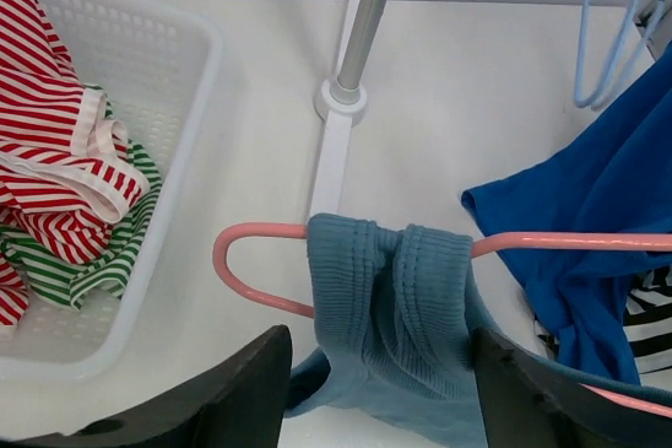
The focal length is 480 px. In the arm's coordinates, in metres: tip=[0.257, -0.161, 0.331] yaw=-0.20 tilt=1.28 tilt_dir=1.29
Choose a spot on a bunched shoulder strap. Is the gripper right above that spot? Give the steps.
Bunched shoulder strap: at (390, 314)
Going straight down, the gripper lands at: (377, 350)
Offset right in the image ≈ 0.000 m
Offset up in the image ≈ 0.008 m
Image right, in the arm's axes = (cos(yaw), sin(yaw)) = (cos(-0.20), sin(-0.20)) = (0.980, -0.199)
Image up, in the arm's axes = (-sin(yaw), cos(yaw)) = (0.199, 0.980)
Move = offset right × image right + offset up × image up = 0.000 × (0.980, -0.199) + 0.008 × (0.199, 0.980) = (0.002, 0.008) m
New position = tip + move = (0.257, -0.161) + (0.002, 0.008) = (0.259, -0.153) m
Distance to move = √(0.002² + 0.008²) = 0.008 m
Lined up (within 0.02 m)? 0.008 < 0.02, so yes
